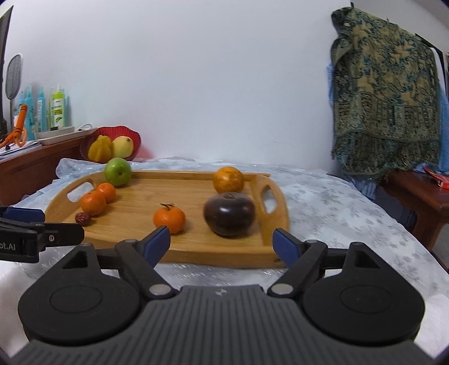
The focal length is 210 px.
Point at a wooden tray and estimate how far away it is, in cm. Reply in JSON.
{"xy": [126, 218], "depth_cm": 28.1}
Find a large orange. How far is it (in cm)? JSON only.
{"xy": [92, 202], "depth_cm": 26.8}
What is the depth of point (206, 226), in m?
0.274
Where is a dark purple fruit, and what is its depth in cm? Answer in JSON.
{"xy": [229, 213], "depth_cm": 23.3}
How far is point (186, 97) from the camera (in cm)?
71.2
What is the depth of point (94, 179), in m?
0.372
